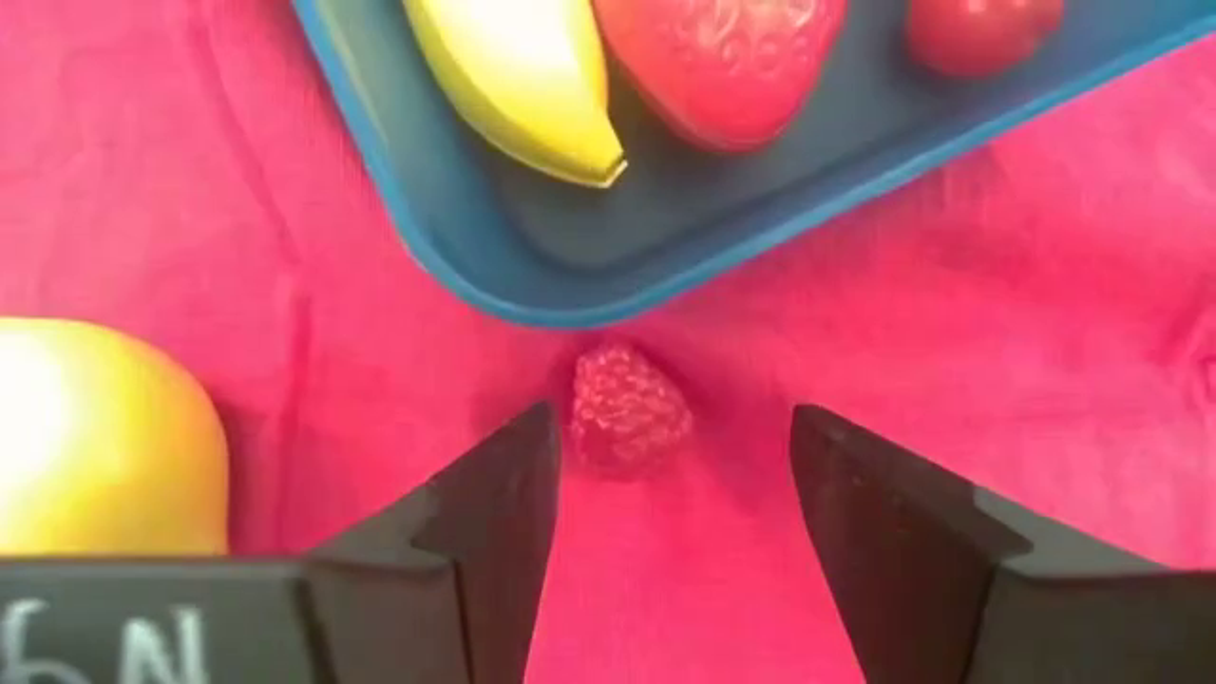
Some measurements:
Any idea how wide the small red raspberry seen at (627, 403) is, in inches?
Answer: 1.1
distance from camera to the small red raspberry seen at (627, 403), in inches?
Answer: 5.1
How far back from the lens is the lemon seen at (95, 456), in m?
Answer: 0.095
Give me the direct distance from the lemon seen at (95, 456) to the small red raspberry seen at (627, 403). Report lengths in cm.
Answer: 9.2
